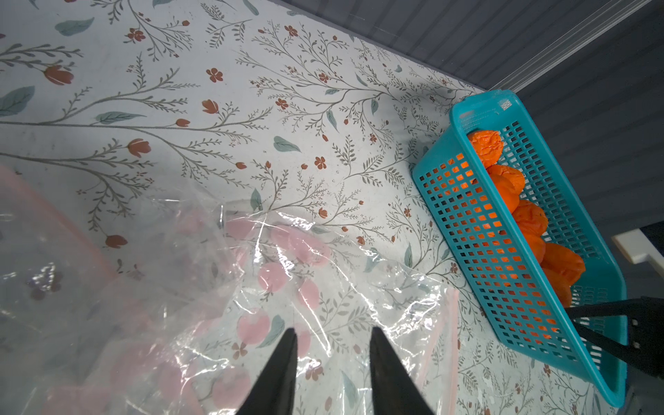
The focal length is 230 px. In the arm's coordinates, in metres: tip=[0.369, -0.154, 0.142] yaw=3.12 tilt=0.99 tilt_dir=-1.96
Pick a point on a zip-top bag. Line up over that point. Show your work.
Zip-top bag: at (201, 287)
Where the gripper would land: (259, 330)
Offset right in the image ~ -0.050 m
Offset up in the image ~ 0.029 m
Image right, in the arm's axes = (cos(yaw), sin(yaw)) = (cos(3.12), sin(3.12)) = (-1.000, 0.022)
Image up, in the arm's axes = (-sin(yaw), cos(yaw)) = (-0.022, -1.000)
Move = offset right * image right + offset up * image up = -0.050 * (-1.000, 0.022) + 0.029 * (-0.022, -1.000) = (0.049, -0.030) m
Target = tip + move = (0.369, -0.154) + (0.049, -0.030) = (0.418, -0.184) m
Distance to move = sqrt(0.049**2 + (-0.030)**2) = 0.057 m
Lined up before moving (within 0.02 m)? 0.057 >= 0.02, so no
